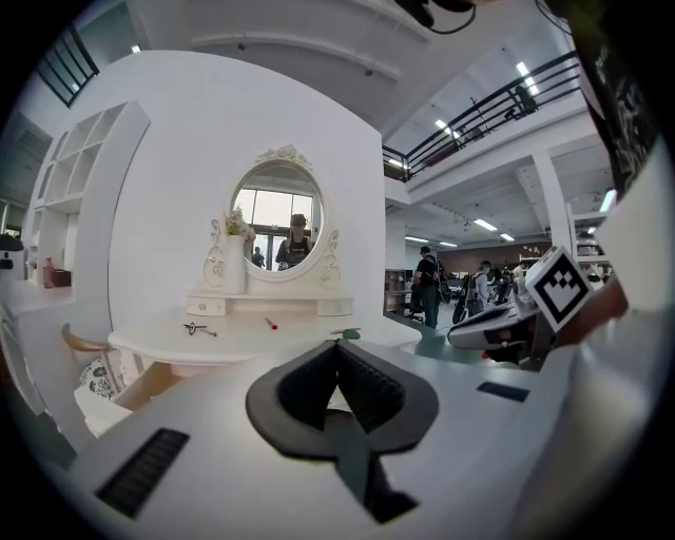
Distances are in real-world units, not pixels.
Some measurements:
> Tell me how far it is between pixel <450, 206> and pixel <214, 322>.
186.8 in
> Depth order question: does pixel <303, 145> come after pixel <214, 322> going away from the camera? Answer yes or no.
yes
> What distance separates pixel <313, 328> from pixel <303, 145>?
36.5 in
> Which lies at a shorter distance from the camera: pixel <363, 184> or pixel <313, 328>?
pixel <313, 328>
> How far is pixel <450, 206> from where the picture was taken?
132.5 in
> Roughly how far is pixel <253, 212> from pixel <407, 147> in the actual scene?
158.5 in
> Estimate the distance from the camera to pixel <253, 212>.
28.1 in
